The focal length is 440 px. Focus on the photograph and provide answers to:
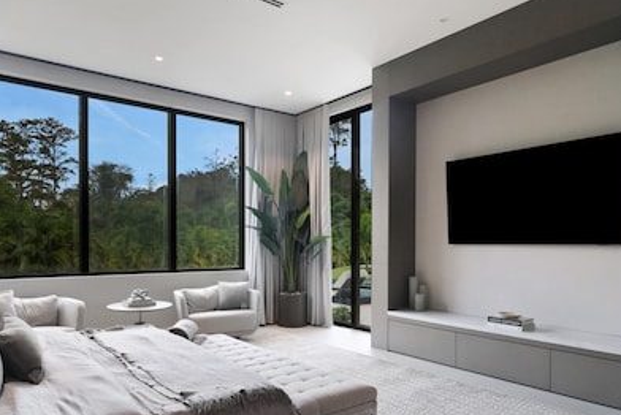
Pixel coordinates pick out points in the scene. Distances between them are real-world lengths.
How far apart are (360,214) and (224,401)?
4.29 metres

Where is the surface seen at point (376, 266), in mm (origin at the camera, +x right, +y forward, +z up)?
(702, 4864, -672)

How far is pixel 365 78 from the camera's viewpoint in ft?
17.5

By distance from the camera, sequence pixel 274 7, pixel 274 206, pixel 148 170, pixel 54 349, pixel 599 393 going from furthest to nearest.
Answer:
1. pixel 274 206
2. pixel 148 170
3. pixel 274 7
4. pixel 599 393
5. pixel 54 349

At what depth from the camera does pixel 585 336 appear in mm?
3539

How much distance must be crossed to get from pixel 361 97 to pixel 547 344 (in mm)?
3623

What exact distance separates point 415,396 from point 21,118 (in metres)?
4.72

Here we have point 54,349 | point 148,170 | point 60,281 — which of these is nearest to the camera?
point 54,349

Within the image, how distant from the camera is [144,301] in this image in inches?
166

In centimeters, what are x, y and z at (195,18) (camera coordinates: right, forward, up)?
(-99, 385, 159)

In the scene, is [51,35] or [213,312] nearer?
[51,35]

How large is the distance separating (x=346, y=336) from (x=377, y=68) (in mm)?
3107

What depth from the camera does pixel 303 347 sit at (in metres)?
4.71

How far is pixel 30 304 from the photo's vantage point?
3.80 metres

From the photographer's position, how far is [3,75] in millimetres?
4448

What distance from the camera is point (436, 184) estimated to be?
4.92 m

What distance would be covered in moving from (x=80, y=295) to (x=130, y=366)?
3.04 metres

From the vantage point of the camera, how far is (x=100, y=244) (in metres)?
4.93

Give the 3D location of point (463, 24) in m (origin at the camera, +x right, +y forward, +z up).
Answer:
(1.30, 4.12, 1.56)

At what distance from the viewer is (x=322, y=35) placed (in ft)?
13.9

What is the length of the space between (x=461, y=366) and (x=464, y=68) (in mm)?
2645

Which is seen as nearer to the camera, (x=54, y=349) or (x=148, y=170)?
(x=54, y=349)
